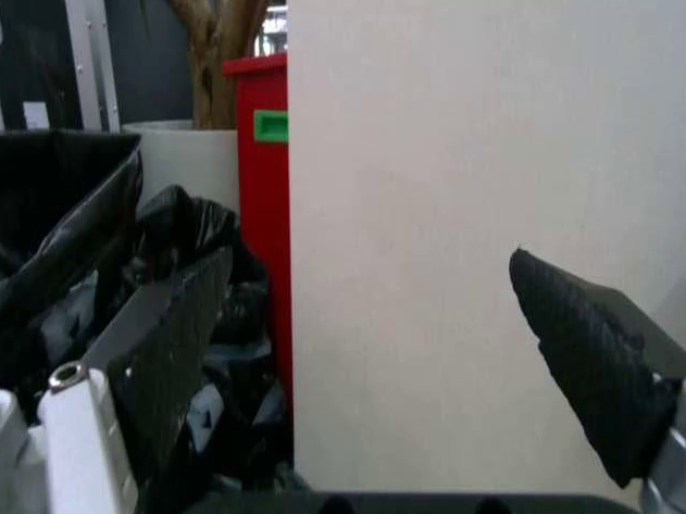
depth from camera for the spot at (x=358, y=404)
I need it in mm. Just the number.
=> 491
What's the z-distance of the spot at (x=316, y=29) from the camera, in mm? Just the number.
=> 407
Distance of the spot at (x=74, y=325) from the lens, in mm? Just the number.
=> 372
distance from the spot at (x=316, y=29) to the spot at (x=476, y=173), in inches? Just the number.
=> 8.7
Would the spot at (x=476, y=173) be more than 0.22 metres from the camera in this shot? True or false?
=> true
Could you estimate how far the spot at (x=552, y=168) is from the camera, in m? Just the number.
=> 0.364
